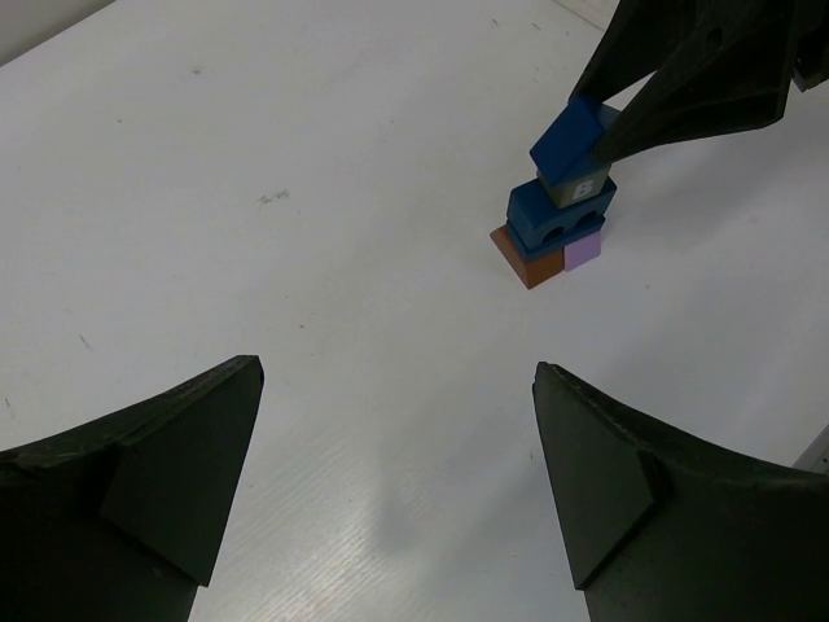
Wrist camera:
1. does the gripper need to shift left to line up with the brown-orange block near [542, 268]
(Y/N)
N
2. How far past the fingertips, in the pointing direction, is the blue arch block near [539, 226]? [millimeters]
Something like 154 millimeters.
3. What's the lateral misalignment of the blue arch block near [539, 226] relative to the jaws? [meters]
Approximately 0.080 meters to the right.
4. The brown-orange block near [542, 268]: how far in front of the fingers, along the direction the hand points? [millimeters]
About 167 millimeters along the axis.
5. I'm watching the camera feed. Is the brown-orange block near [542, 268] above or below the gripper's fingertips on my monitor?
In the shot, the brown-orange block near [542, 268] is above the gripper's fingertips.
